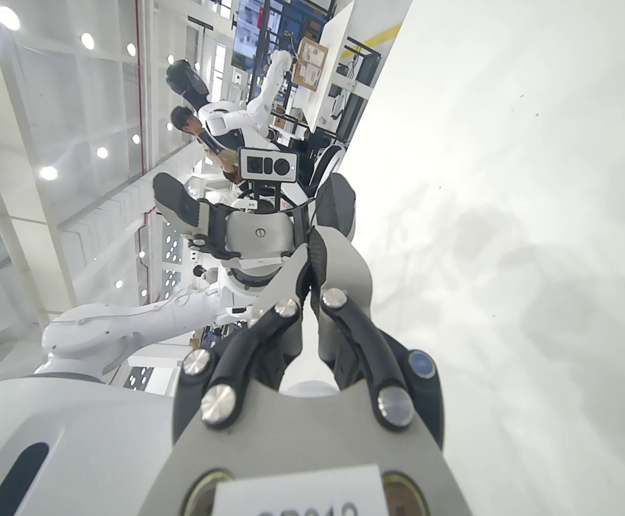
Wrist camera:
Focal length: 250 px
From where the camera stands, is the spot at pixel (x=103, y=275) or the spot at pixel (x=79, y=156) closer?
Answer: the spot at pixel (x=79, y=156)
what is distance of the spot at pixel (x=414, y=121) to the camera
Answer: 0.31 metres
From this vantage point, how far off is the spot at pixel (x=519, y=210)?
Answer: 0.17 metres
Which is more close to camera, the spot at pixel (x=152, y=151) or the spot at pixel (x=89, y=102)?
Answer: the spot at pixel (x=89, y=102)
How far is the spot at pixel (x=132, y=90) from me, looking through this camera?
Answer: 4.09 metres
If you stretched a string from the spot at pixel (x=79, y=156) straight to the spot at pixel (x=103, y=275), how long would it be?
Answer: 2.17 metres
How much is the distance from the spot at pixel (x=89, y=102) to the spot at pixel (x=519, y=210)?
Answer: 5.50 metres
